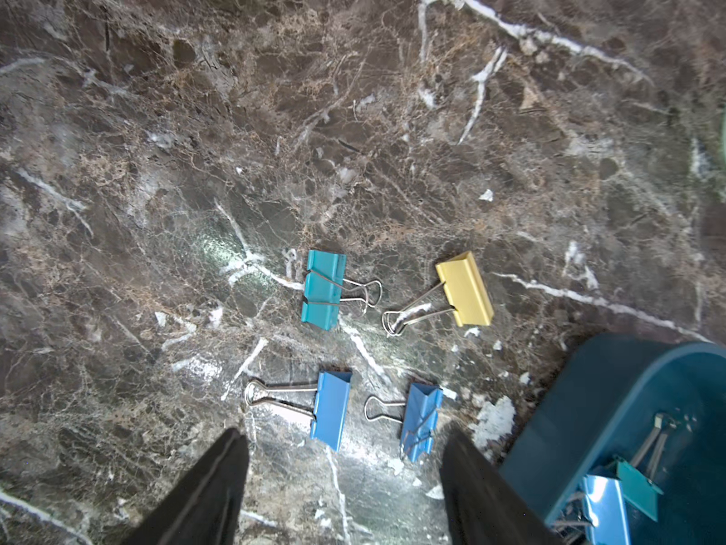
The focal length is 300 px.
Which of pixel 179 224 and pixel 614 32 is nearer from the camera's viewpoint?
pixel 179 224

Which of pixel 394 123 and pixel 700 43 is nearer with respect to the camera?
pixel 394 123

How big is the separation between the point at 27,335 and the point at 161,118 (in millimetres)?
174

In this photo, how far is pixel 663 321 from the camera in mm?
281

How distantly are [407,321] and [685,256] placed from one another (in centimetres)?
24.5

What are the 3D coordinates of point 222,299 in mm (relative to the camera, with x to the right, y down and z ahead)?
(-105, 19, 221)

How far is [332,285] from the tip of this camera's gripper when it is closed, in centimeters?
12.5

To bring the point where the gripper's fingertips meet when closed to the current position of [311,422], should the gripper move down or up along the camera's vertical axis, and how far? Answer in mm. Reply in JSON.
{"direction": "down", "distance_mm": 60}

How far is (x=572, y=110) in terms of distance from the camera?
248 millimetres

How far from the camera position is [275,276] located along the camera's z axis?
22.5cm

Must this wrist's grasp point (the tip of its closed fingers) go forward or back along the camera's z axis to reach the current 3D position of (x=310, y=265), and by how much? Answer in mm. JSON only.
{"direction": "forward", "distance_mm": 125}

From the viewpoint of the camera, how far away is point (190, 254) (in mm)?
214

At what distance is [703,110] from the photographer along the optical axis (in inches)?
10.45

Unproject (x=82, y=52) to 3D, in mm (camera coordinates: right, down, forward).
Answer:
(-187, -137, 190)

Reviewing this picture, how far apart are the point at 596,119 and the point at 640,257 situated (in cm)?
11.3

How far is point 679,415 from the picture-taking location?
0.287 meters

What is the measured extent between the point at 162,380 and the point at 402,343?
0.185 meters

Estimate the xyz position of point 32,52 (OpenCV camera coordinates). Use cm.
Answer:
(-21.8, -13.6, 18.6)

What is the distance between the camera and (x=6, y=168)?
19.0cm

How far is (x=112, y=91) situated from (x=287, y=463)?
0.285 meters

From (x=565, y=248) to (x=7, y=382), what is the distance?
1.425ft

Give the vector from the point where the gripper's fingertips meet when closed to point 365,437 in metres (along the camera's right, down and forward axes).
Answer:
(0.007, 0.075, 0.154)

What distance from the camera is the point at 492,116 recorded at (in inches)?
9.40

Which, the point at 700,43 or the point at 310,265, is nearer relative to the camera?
the point at 310,265

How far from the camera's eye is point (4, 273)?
196 millimetres
